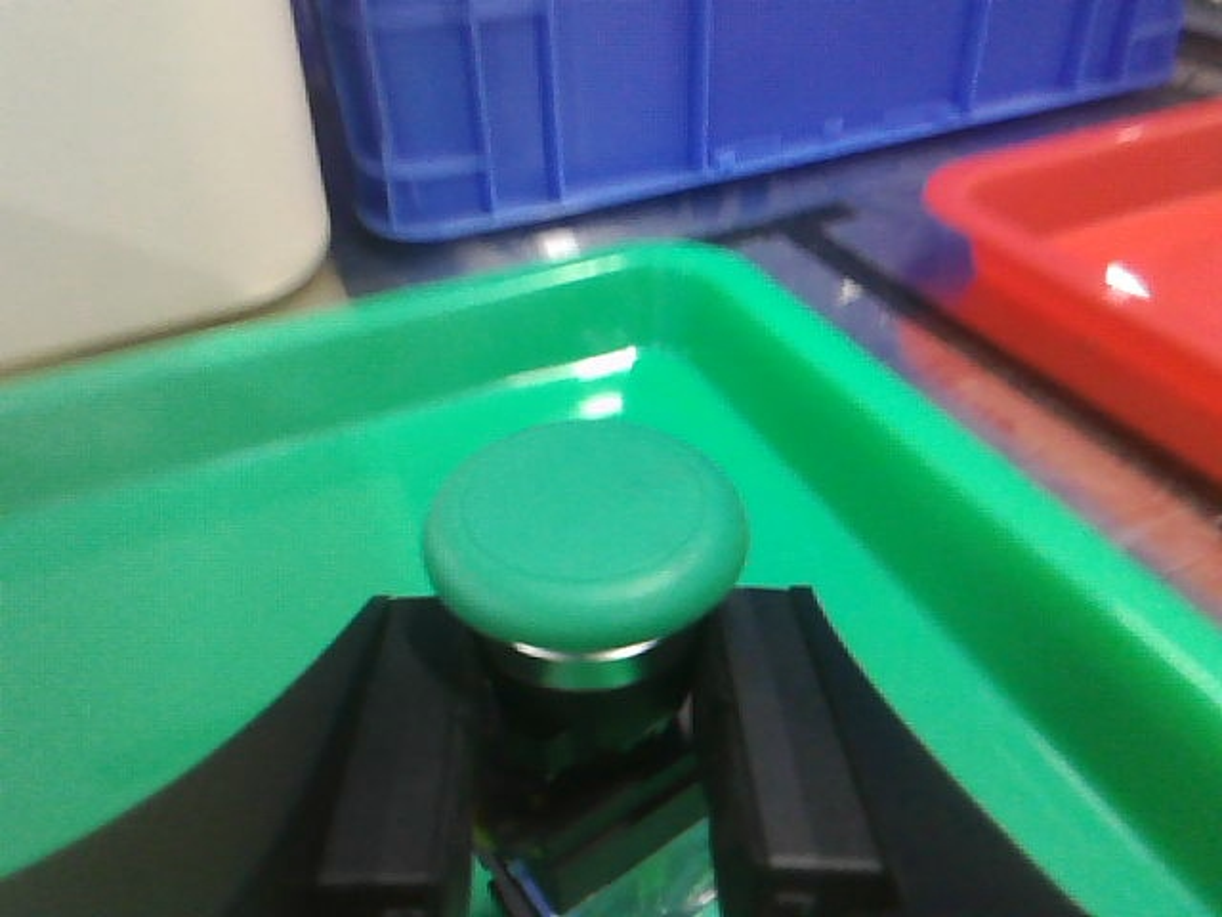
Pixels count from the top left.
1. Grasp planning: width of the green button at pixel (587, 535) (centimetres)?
~3.6 centimetres
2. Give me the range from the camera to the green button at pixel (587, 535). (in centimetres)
~10.2 centimetres
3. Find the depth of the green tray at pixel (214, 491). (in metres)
~0.261 metres
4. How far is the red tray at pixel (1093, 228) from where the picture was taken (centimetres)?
~35.8 centimetres
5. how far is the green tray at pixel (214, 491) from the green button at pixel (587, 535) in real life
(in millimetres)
~189 millimetres
